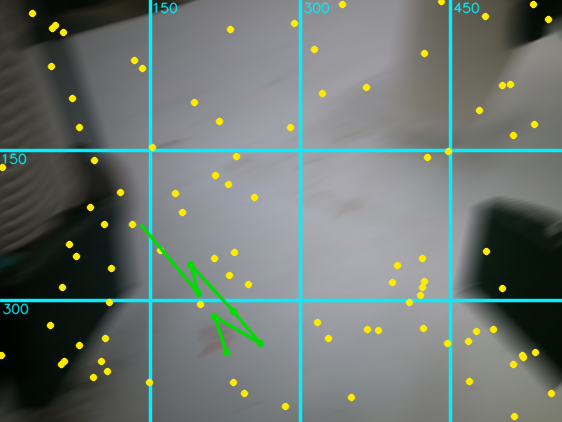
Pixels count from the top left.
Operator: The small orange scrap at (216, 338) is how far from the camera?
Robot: 13.2 cm
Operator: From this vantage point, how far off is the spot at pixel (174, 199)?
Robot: 19.0 cm
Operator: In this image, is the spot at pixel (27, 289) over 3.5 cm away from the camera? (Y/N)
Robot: Y
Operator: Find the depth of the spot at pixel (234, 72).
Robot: 32.3 cm
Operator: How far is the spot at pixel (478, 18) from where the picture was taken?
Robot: 18.5 cm
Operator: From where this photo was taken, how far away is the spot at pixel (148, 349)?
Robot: 12.8 cm
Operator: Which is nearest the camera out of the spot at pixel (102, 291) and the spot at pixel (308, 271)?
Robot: the spot at pixel (102, 291)
